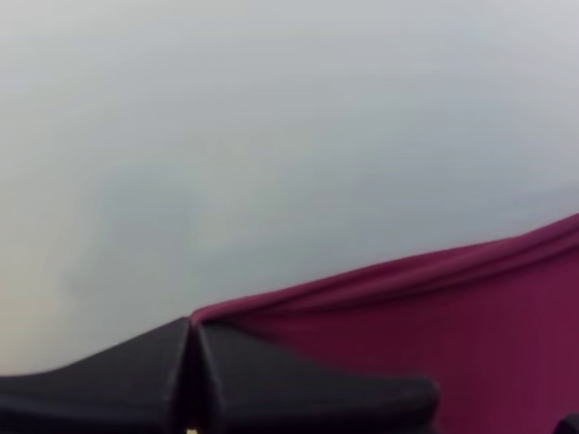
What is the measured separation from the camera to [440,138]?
26.6 cm

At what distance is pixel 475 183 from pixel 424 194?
0.202ft

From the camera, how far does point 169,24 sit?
183 mm

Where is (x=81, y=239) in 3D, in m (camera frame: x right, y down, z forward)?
(-0.157, 0.016, 0.237)

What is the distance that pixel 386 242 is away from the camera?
301mm

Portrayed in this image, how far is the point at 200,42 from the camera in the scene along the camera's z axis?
193 mm

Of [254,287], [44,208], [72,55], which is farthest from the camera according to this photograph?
[254,287]

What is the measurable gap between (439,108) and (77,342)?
381 mm

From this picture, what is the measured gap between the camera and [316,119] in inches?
9.30

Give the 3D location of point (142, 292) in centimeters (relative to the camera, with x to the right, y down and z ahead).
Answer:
(-12.0, 6.3, 27.1)

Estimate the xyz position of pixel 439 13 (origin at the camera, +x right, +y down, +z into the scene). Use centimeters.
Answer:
(12.2, -14.6, 21.6)

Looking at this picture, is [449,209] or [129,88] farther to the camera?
[449,209]

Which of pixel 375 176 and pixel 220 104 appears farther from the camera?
pixel 375 176

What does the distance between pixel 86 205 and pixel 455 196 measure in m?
0.306

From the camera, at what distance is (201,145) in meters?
0.227

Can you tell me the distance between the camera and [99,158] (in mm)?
213

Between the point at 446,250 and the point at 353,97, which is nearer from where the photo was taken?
the point at 353,97

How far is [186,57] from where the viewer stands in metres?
0.196

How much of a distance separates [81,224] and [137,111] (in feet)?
0.324

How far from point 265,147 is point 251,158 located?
1.3 cm

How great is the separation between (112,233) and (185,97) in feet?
0.384

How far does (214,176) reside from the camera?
0.240 meters

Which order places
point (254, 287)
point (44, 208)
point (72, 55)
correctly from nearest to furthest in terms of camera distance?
1. point (72, 55)
2. point (44, 208)
3. point (254, 287)
